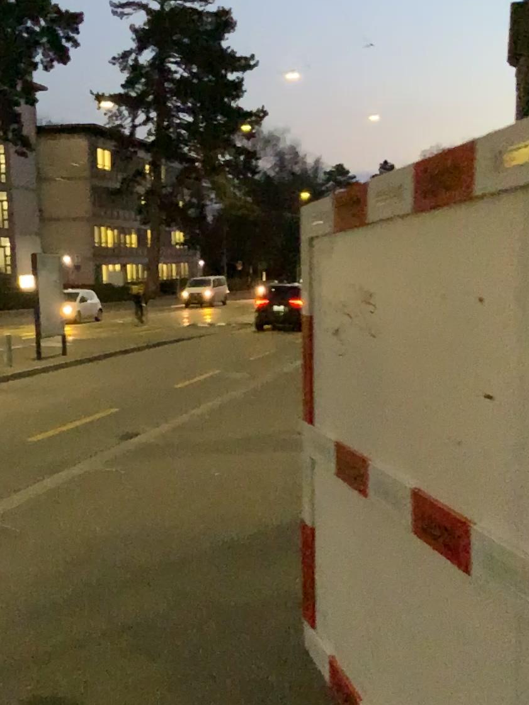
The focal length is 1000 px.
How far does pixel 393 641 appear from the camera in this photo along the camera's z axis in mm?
3454

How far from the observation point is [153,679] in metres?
4.38

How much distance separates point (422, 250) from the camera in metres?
3.10

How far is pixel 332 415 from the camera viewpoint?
409 cm

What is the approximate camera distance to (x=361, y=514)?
3817 millimetres

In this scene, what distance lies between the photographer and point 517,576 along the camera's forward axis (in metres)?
2.44

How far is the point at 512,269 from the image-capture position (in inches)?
95.8

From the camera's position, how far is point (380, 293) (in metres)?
3.55
